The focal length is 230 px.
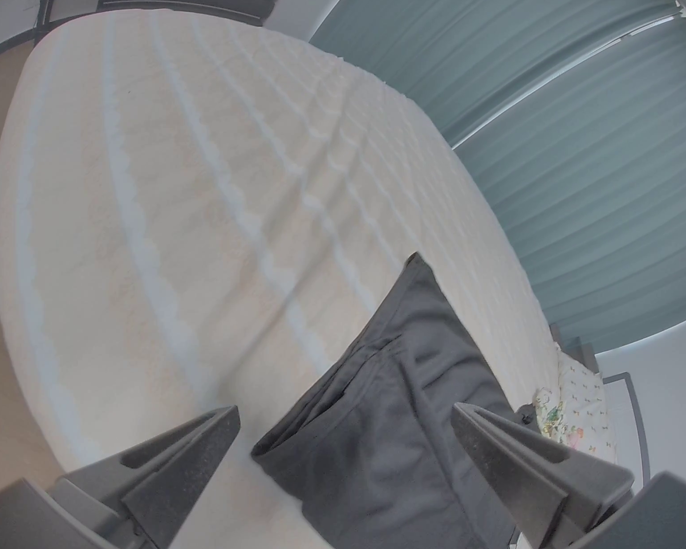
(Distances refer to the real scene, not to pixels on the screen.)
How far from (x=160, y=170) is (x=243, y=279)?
110 mm

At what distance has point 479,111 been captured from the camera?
44.56 inches

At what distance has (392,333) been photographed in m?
0.207

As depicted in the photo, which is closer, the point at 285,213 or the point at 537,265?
the point at 285,213

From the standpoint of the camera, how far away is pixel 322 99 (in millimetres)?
351

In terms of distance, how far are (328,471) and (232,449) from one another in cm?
6.1

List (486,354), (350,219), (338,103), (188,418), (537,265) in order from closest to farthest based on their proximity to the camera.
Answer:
(188,418)
(350,219)
(486,354)
(338,103)
(537,265)

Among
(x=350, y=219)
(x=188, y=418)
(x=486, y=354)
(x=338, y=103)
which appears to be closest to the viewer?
(x=188, y=418)

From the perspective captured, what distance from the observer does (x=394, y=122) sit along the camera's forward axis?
0.565 metres

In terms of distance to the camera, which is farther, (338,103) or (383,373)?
(338,103)

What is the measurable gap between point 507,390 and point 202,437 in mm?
500

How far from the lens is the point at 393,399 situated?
0.554 feet

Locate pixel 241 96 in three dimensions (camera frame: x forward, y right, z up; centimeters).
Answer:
(23.4, -12.3, 22.1)

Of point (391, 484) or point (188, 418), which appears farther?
point (391, 484)

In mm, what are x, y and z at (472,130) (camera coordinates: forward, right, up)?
(1205, 796, 910)

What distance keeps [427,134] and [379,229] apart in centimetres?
75.4

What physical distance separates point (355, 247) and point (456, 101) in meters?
1.579

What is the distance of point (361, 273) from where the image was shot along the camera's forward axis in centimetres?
22.7

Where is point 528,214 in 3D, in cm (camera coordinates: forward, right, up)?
(120.3, 115.5, 39.9)

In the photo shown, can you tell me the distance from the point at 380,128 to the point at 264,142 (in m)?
0.341

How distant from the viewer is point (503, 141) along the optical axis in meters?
1.128

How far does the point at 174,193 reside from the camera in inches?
5.62

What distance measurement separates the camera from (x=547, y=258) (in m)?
1.211
